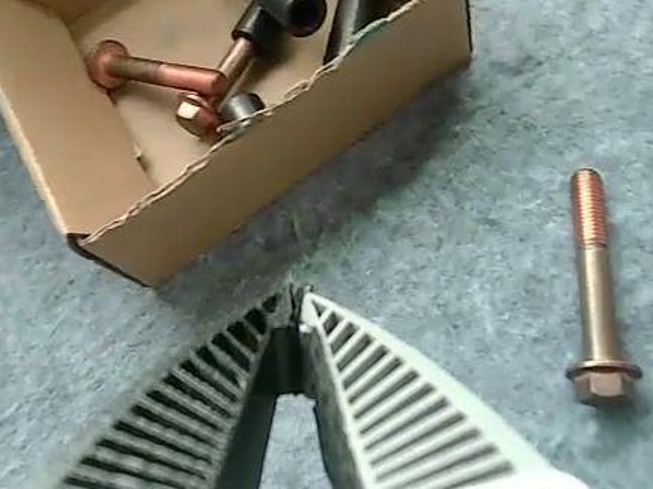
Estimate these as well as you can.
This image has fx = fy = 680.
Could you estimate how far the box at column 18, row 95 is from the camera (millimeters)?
242 millimeters
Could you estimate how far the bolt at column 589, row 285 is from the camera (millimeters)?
204 millimeters
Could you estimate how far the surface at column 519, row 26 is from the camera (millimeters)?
255 millimeters
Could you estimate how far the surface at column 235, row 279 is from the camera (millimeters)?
248 millimeters
